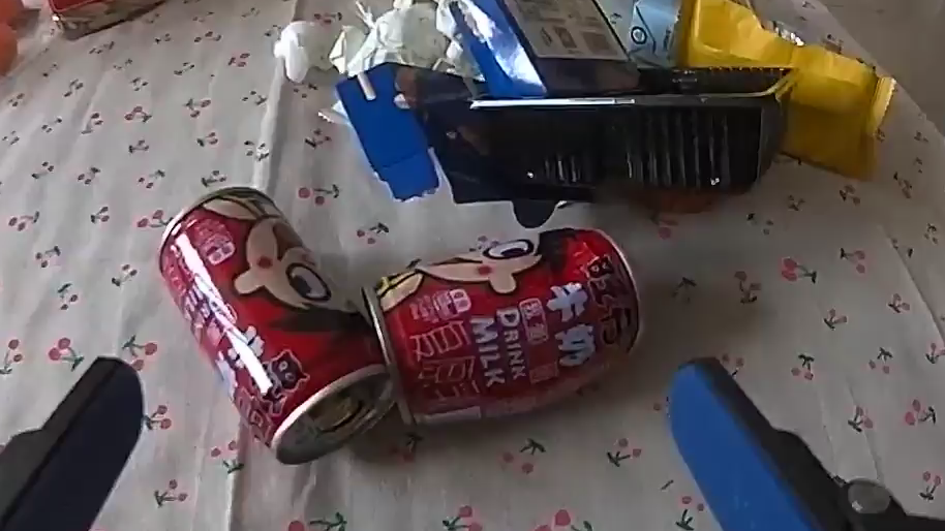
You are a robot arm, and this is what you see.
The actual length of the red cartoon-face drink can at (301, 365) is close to 0.094 m.
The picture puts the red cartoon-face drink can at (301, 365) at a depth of 0.172 m.
